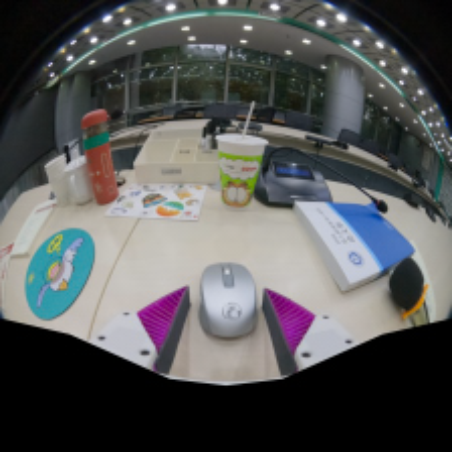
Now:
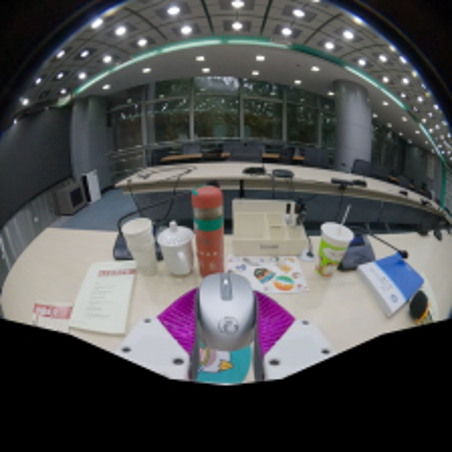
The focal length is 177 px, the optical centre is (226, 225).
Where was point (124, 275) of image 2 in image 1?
[47, 209]
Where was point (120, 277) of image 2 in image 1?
[45, 211]
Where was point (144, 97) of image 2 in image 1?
[128, 66]
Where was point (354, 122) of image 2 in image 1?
[344, 94]
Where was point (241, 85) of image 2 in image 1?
[229, 53]
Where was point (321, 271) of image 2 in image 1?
[224, 197]
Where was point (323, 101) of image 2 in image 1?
[315, 74]
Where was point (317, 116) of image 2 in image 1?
[308, 86]
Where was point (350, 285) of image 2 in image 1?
[274, 224]
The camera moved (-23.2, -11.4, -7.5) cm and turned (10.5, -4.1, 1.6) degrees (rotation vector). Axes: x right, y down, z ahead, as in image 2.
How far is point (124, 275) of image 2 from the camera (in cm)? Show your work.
In image 1: (47, 209)
Lens distortion: too large to triangulate
Depth ≈ 41.7 cm
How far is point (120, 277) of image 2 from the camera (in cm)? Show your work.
In image 1: (45, 211)
Lens distortion: too large to triangulate
Depth ≈ 40.9 cm
